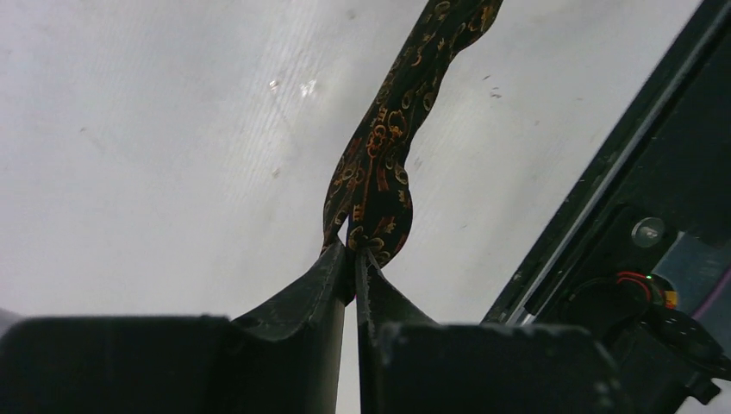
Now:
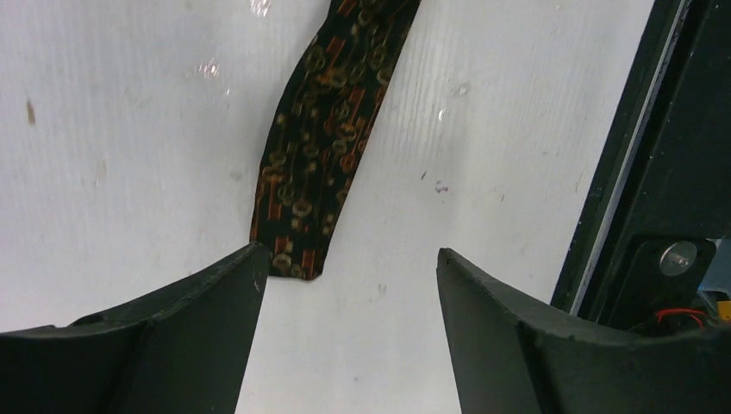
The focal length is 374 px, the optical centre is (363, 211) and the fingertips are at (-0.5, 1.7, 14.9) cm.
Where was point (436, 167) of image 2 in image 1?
[498, 74]
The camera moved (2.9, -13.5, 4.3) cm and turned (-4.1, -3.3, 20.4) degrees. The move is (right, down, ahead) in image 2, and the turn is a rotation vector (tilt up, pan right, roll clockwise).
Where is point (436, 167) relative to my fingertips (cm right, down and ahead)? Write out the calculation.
In image 1: (498, 74)
Lens distortion: small
Without the rotation = (498, 74) rotated by (4.1, 3.3, -20.4) degrees = (463, -5)
Parallax in y = -5 - 167 = -172 px
Pixels from centre = -5 - 211 = -216 px
Depth = (focal length * move down - pixels from centre * move ahead) / parallax = (374 * (-13.5) - (-216) * 4.3) / (-172) = (-5049 - (-928.8)) / (-172) = -4120.2 / (-172) = 24.0 cm
Right of the camera = (x - centre x) * depth / focal length = (436 - 363) * 24.0 / 374 = 4.7 cm
Down from the camera = (y - centre y) * depth / focal length = (167 - 211) * 24.0 / 374 = -2.8 cm
Offset = (right, down, depth) - fingertips = (4.7, -2.8, 24.0) - (-0.5, 1.7, 14.9) = (5.2, -4.5, 9.1) cm
Is that point where the fingertips would close? no
